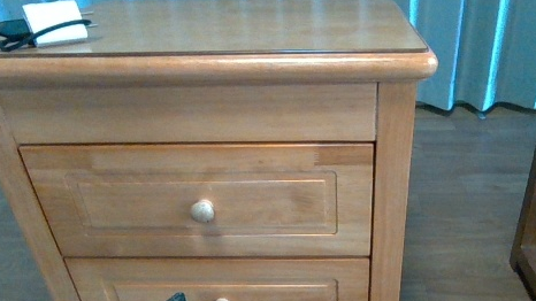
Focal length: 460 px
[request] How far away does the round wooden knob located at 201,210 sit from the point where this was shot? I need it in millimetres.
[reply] roughly 487 millimetres
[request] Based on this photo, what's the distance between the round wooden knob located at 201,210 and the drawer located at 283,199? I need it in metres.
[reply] roughly 0.087 metres
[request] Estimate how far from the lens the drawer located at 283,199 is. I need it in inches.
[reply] roughly 19.7 inches
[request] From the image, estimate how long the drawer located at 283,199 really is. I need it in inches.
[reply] roughly 14.4 inches
